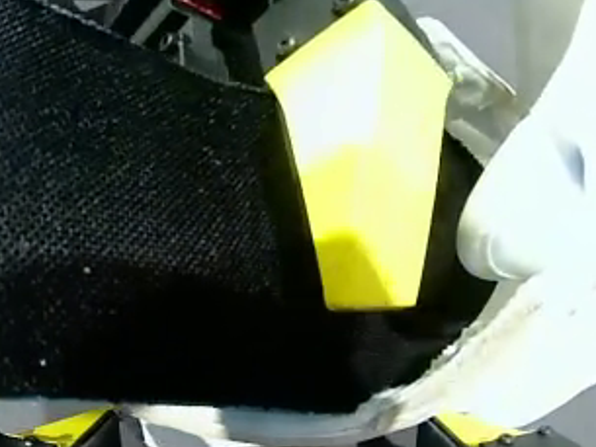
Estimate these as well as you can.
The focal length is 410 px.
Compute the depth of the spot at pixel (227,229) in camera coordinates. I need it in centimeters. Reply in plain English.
The spot at pixel (227,229) lies at roughly 5.6 cm from the camera.
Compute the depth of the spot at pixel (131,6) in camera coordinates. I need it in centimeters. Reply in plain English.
The spot at pixel (131,6) lies at roughly 10.2 cm from the camera.
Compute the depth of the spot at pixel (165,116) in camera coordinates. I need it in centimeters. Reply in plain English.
The spot at pixel (165,116) lies at roughly 5.3 cm from the camera.
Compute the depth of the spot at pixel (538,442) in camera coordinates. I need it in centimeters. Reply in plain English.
The spot at pixel (538,442) lies at roughly 6.9 cm from the camera.
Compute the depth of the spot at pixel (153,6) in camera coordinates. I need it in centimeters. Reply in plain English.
The spot at pixel (153,6) lies at roughly 10.0 cm from the camera.
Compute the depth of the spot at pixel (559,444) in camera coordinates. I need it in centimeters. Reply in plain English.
The spot at pixel (559,444) lies at roughly 6.7 cm from the camera.
